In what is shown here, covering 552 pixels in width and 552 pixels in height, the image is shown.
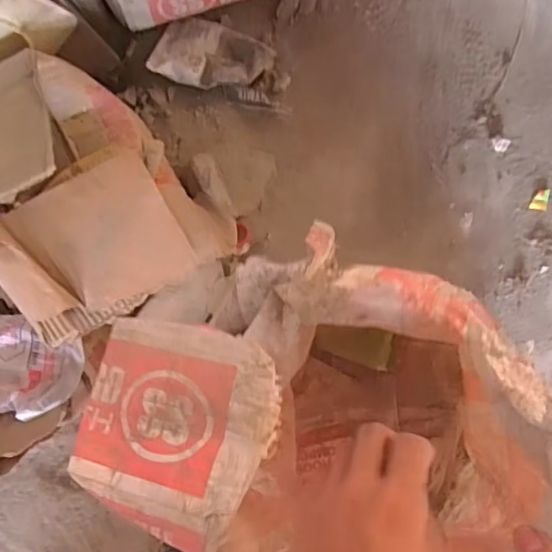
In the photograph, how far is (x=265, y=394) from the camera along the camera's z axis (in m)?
0.346

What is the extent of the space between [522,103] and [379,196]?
8.21 inches

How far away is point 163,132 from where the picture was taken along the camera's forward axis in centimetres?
78.0

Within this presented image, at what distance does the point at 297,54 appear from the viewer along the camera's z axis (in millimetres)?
765

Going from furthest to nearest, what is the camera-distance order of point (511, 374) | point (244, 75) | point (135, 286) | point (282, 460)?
point (244, 75) → point (135, 286) → point (282, 460) → point (511, 374)

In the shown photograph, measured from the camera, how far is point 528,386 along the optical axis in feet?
1.008

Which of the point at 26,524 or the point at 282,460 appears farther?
the point at 26,524

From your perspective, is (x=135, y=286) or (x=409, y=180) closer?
(x=135, y=286)

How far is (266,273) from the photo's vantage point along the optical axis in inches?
15.68

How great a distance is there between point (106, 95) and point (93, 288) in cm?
21.7

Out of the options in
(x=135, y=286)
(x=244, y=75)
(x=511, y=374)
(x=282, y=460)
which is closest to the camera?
(x=511, y=374)

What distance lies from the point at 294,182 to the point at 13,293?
371mm

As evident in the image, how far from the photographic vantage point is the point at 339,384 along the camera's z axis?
0.635 m

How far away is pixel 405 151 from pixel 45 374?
0.538 m

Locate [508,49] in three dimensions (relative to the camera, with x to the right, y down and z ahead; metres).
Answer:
(0.292, -0.281, 0.753)

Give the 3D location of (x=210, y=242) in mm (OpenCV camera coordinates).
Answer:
(-79, -38, 690)

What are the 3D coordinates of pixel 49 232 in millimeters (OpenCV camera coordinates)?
(-240, -45, 607)

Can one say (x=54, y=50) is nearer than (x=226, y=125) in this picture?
Yes

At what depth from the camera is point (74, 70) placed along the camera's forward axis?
2.091ft

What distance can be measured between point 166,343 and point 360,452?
0.152 m

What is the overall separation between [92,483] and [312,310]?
0.186 m

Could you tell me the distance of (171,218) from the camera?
0.645m

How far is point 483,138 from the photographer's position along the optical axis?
748mm
